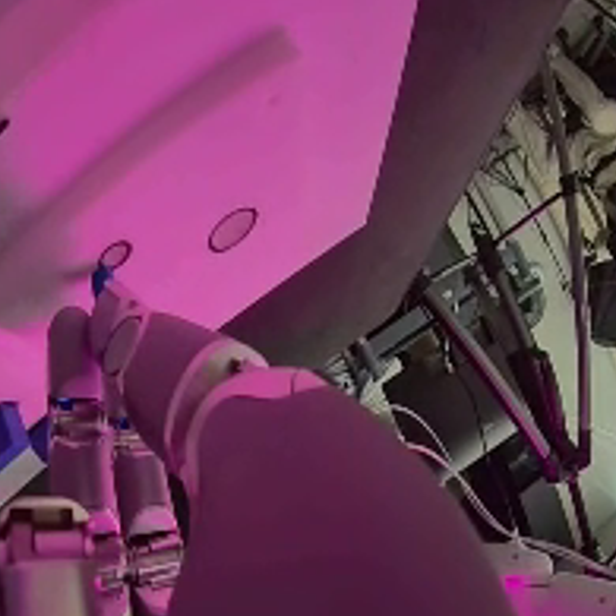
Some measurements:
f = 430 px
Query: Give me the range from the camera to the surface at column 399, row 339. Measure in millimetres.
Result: The depth is 1503 millimetres.
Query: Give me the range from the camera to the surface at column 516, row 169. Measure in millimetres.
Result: The depth is 2840 millimetres.
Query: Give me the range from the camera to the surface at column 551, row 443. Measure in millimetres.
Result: The depth is 676 millimetres.
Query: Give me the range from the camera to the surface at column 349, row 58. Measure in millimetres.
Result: The depth is 142 millimetres.
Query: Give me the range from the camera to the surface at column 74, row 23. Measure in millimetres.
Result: The depth is 61 millimetres.
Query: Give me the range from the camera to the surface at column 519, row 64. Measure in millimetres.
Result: The depth is 226 millimetres.
